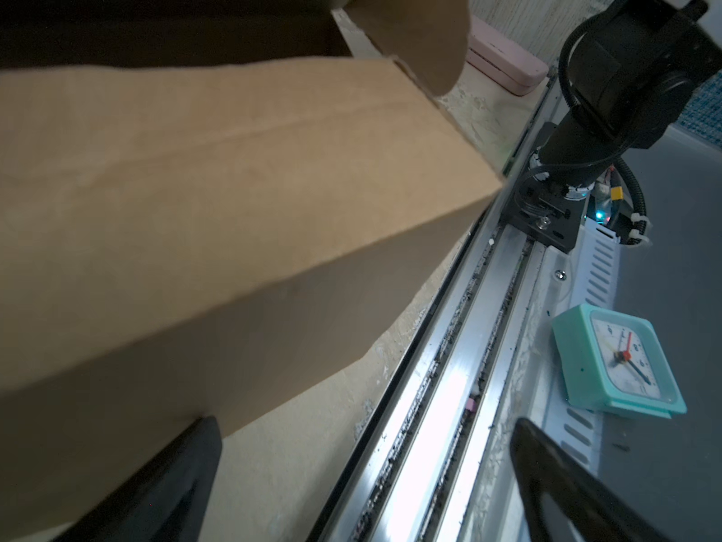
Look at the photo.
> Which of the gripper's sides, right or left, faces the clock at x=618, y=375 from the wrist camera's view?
Right
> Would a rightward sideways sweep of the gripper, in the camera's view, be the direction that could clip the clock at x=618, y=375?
Yes
